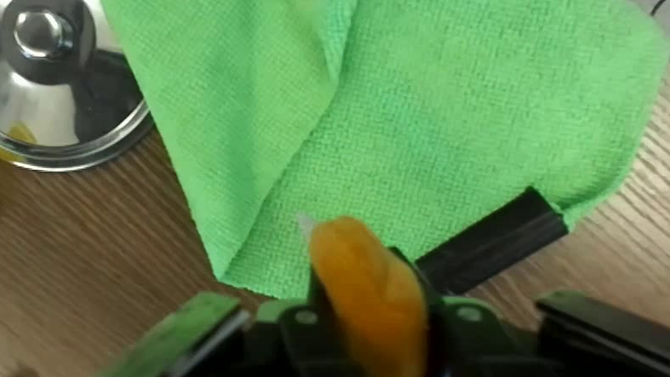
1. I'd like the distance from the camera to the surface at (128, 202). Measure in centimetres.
25 cm
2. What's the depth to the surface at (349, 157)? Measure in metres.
0.24 m
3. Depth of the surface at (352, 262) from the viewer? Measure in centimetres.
15 cm
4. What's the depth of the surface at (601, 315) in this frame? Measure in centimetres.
12 cm
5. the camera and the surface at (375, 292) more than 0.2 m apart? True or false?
False
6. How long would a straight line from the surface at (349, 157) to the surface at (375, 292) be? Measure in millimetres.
103 mm
